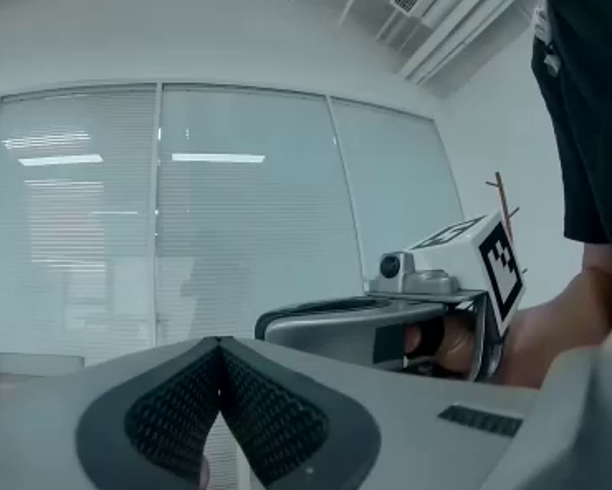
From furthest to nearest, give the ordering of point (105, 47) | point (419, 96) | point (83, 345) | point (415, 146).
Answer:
1. point (419, 96)
2. point (415, 146)
3. point (105, 47)
4. point (83, 345)

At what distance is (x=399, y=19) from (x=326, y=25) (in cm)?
64.7

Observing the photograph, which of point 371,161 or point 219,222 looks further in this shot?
point 371,161

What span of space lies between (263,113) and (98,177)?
3.286ft

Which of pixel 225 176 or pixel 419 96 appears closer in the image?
pixel 225 176

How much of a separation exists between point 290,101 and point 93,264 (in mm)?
1457

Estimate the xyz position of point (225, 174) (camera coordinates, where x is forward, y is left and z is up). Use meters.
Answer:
(1.182, 0.391, 0.356)

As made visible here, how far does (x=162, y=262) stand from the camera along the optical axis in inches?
38.89

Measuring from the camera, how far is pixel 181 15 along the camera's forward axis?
120.5 centimetres

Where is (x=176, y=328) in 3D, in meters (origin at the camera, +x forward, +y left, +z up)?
(0.976, 0.542, -0.386)

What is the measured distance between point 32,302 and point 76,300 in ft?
0.80

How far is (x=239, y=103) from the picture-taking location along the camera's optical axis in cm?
128.8

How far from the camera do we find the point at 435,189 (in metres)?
1.87

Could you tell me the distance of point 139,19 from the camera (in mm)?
1061

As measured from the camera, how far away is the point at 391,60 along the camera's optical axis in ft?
6.68

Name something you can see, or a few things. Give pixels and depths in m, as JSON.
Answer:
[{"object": "basket", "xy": [32, 368], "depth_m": 0.507}]

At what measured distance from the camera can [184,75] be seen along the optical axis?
45.31 inches

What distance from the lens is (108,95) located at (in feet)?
3.10
